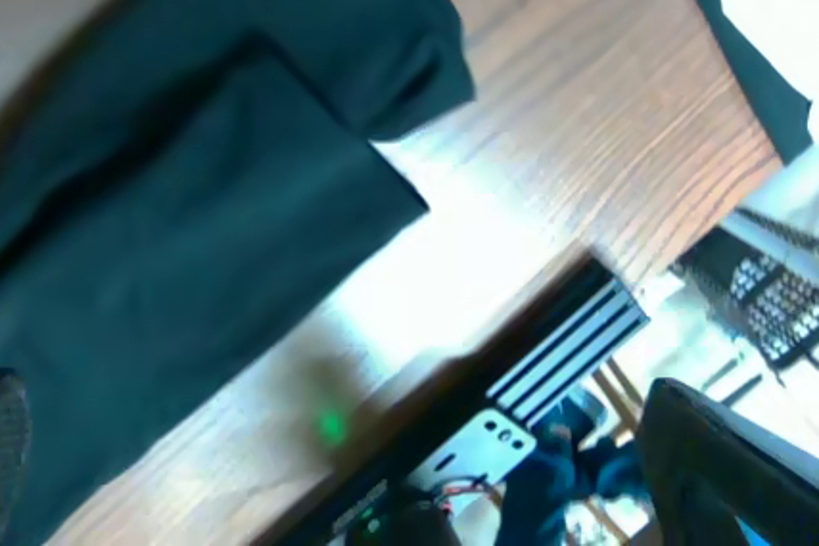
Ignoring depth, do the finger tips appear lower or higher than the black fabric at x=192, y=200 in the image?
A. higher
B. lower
B. lower
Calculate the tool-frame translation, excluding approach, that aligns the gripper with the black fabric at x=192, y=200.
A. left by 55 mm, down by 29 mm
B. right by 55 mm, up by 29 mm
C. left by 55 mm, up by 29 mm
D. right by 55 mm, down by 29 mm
A. left by 55 mm, down by 29 mm
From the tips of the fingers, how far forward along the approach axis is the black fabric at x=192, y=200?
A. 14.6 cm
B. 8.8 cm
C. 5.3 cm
A. 14.6 cm
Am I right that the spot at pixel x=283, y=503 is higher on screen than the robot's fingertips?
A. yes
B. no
B. no
